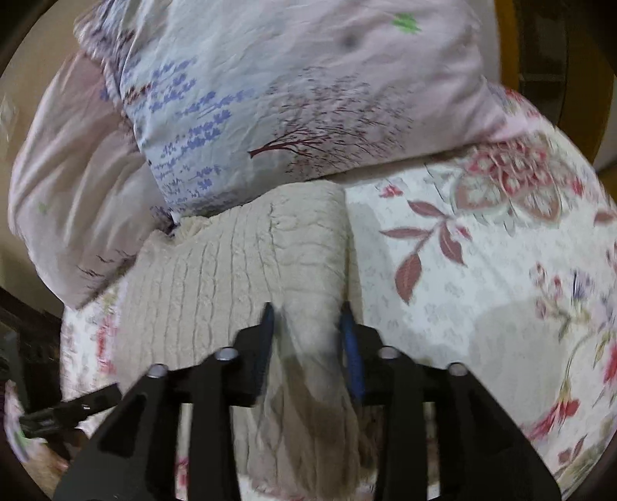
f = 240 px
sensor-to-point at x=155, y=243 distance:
9.5in
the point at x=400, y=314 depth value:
5.6in
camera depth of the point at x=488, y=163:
6.3in
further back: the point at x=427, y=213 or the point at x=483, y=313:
the point at x=427, y=213
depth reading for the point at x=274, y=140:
6.8in
